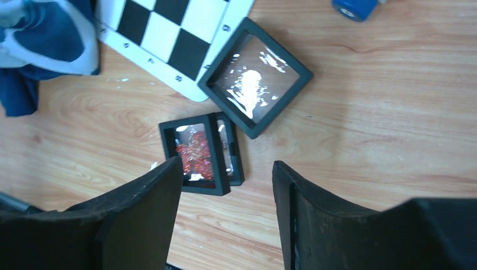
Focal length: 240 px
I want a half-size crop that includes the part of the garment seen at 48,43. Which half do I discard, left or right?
right

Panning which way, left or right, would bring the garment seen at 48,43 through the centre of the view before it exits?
left

